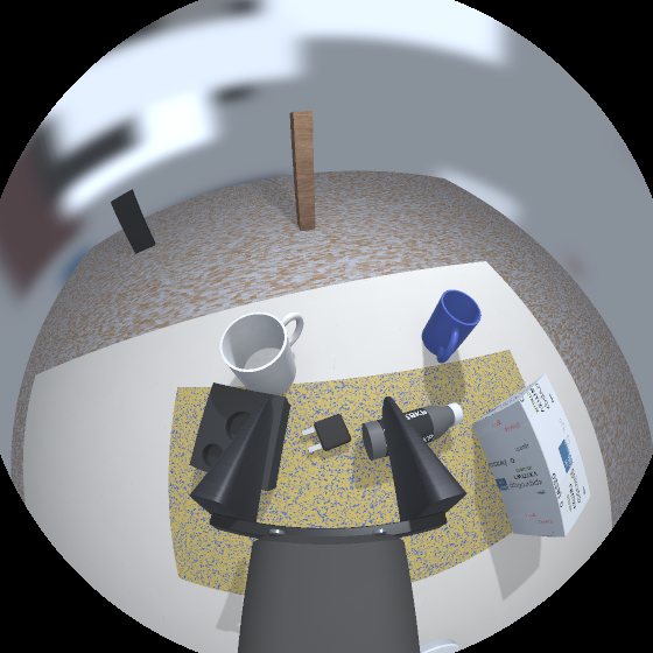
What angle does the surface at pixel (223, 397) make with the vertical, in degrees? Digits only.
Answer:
90
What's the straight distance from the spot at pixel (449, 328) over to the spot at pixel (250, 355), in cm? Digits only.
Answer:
28.4
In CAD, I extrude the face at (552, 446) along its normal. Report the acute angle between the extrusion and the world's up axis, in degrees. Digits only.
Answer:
0
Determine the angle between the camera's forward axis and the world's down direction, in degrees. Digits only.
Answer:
37
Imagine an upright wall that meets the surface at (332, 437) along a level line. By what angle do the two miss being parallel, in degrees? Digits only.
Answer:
89
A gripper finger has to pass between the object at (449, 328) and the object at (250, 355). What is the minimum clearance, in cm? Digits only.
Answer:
18.7
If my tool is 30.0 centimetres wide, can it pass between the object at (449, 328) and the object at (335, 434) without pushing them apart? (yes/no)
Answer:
No
